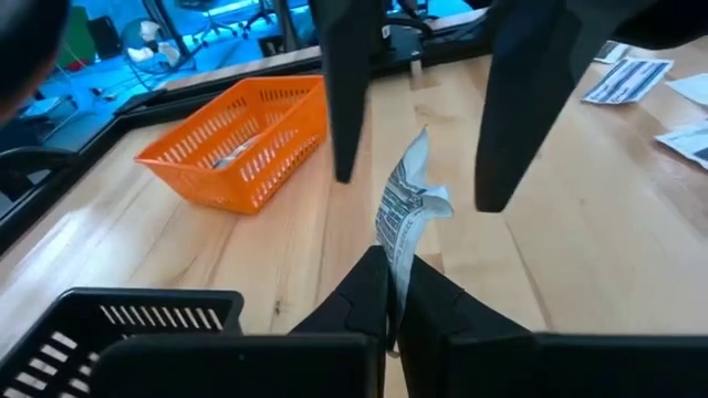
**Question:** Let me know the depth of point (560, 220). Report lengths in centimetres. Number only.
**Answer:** 22.5

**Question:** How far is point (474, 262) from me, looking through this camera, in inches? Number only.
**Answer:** 8.5

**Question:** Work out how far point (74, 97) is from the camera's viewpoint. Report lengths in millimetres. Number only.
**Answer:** 3456

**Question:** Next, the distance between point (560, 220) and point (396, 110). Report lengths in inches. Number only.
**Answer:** 8.3

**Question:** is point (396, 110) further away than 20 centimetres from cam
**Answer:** yep

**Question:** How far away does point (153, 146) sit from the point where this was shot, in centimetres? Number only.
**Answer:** 31.5

